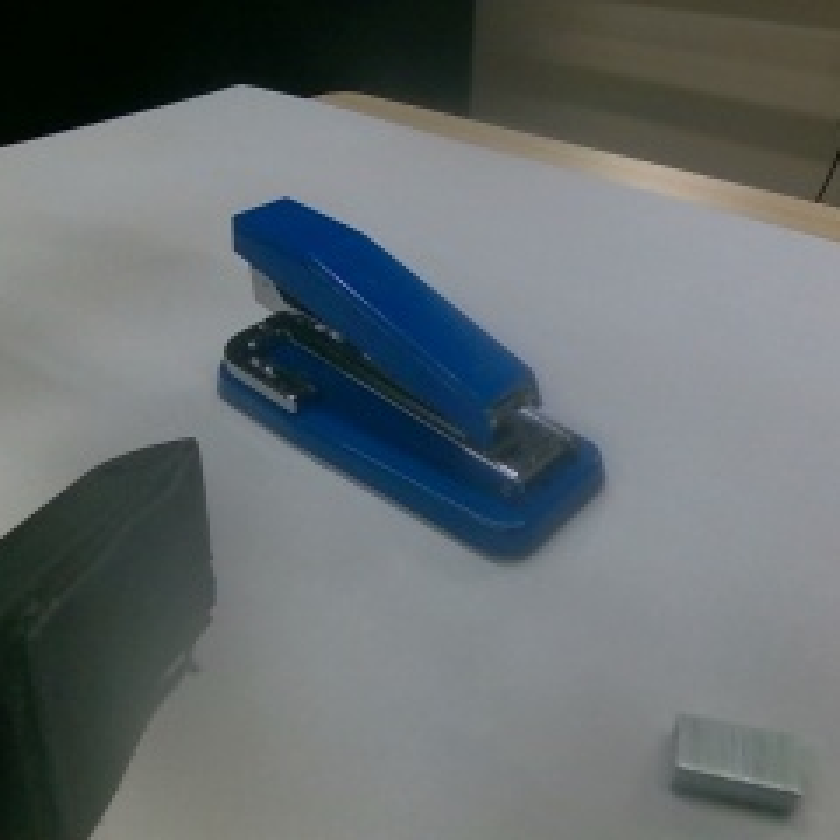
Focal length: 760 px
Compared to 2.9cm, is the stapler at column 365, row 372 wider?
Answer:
yep
